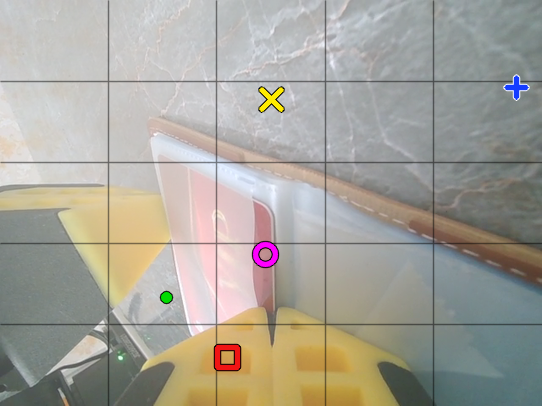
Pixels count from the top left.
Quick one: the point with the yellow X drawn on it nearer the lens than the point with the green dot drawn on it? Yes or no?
yes
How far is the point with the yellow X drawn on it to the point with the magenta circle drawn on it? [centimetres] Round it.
4 cm
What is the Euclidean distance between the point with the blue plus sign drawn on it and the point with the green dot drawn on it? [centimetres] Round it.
20 cm
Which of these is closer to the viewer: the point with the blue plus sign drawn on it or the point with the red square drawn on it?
the point with the blue plus sign drawn on it
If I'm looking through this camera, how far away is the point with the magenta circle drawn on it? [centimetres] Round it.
9 cm
